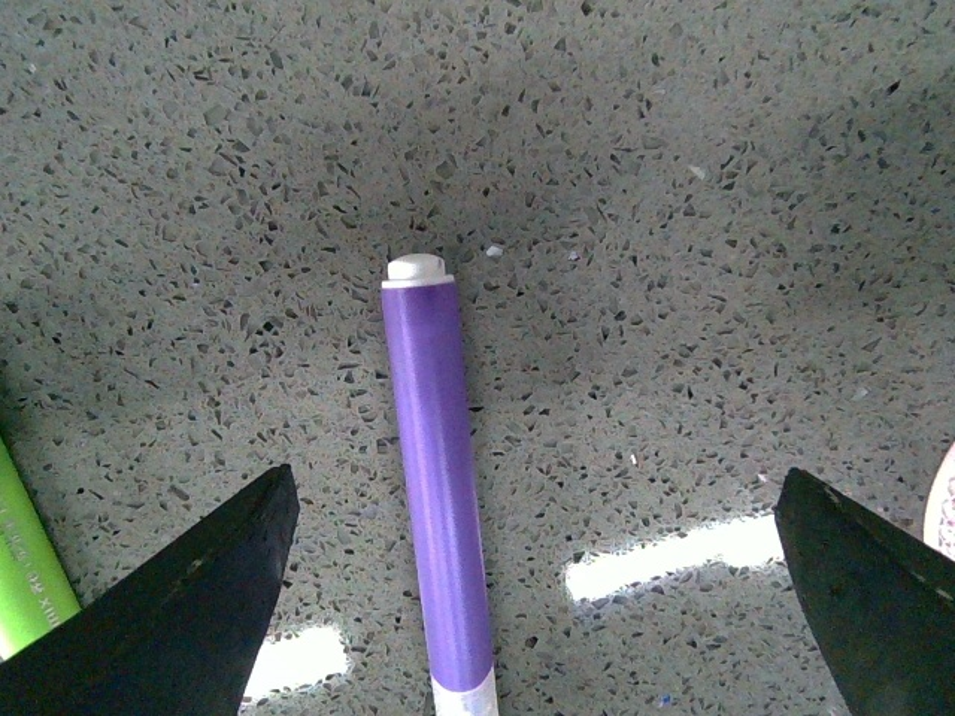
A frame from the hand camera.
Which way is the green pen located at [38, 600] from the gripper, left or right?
left
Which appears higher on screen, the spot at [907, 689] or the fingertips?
the fingertips
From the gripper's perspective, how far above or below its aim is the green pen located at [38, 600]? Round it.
down 0.04 m
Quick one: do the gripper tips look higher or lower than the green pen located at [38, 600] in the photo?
higher
